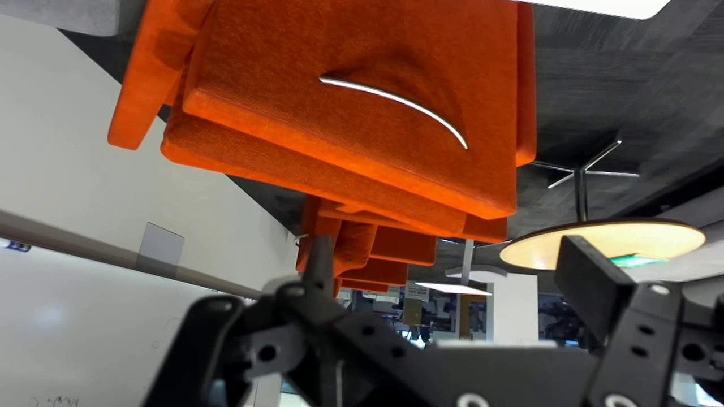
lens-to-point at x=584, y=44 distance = 1.46 meters
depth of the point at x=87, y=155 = 1.80 meters
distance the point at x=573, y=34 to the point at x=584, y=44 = 0.07 meters
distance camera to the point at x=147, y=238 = 2.26 meters
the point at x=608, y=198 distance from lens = 2.80 meters
